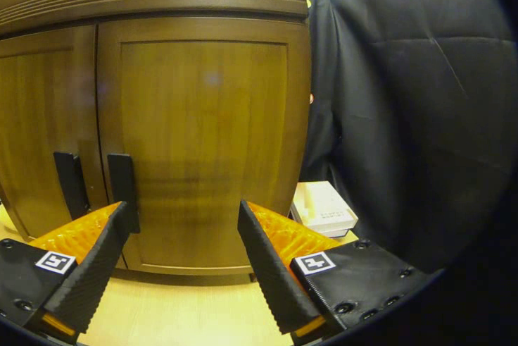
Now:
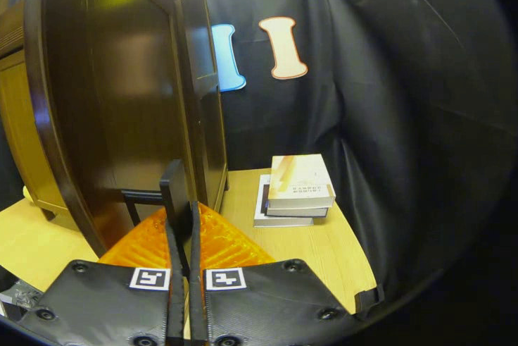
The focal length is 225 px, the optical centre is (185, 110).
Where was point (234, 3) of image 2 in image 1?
hidden
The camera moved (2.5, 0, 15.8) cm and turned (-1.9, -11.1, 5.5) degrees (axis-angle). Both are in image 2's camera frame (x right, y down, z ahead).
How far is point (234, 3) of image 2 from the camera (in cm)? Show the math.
Match in image 1: hidden, so can't triangulate
Depth by eye ≈ 41.4 cm
